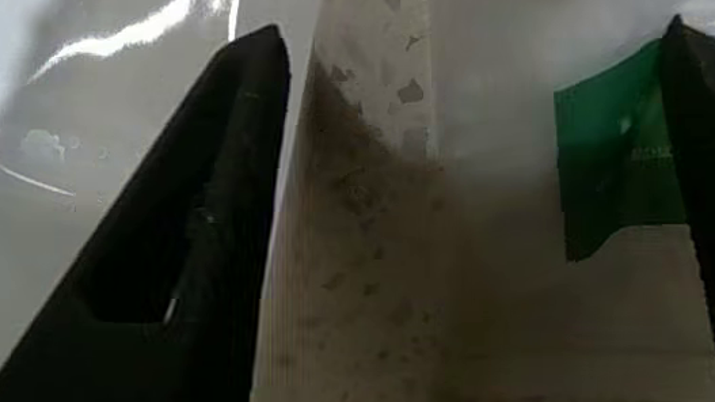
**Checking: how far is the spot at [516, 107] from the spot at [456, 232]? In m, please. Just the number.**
0.021

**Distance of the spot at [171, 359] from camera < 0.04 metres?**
No.

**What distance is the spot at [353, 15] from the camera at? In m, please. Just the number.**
0.122

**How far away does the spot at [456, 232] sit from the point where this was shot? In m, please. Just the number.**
0.135

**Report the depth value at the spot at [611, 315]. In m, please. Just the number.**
0.138

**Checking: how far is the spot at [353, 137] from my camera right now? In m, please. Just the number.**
0.130

